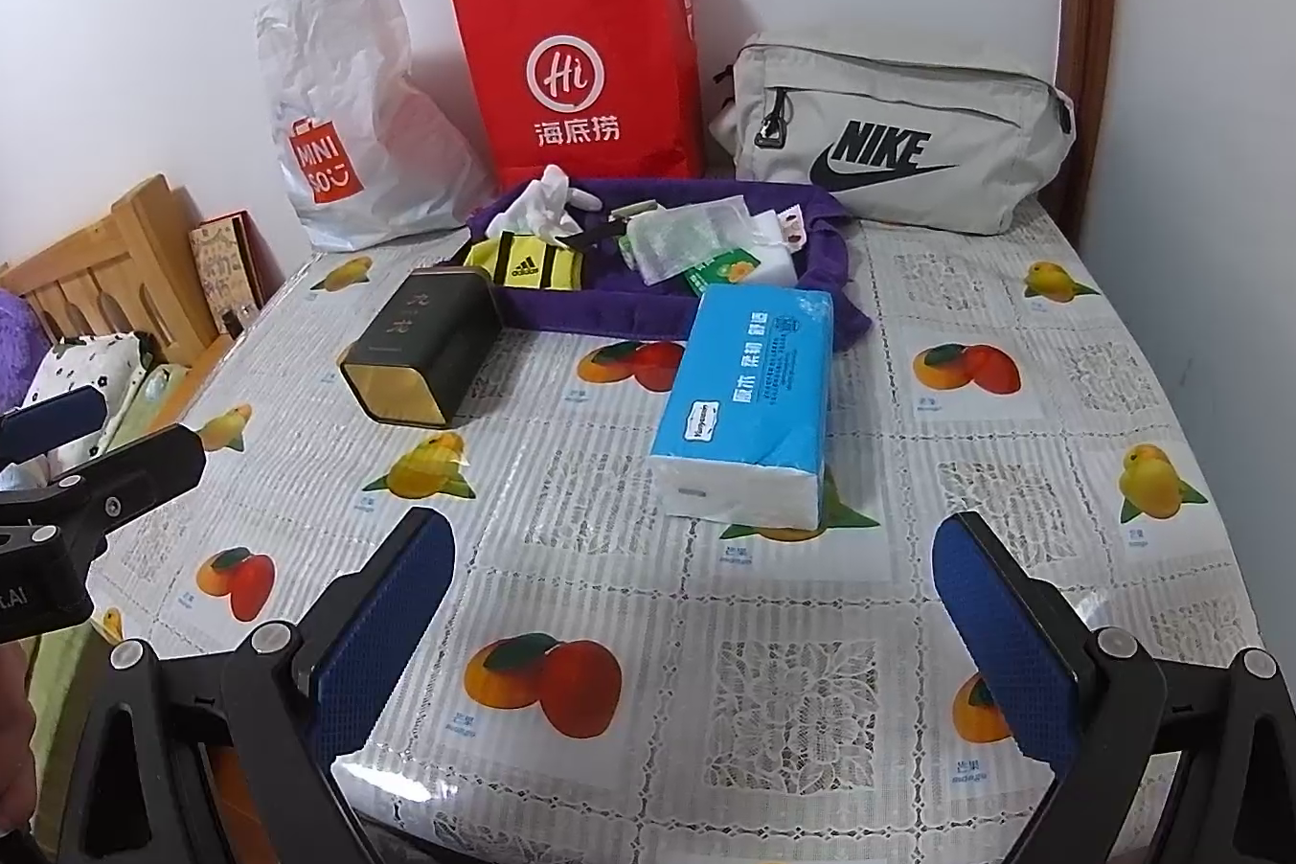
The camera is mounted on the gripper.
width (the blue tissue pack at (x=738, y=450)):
0.087 m
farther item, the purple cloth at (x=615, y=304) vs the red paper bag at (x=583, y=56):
the red paper bag
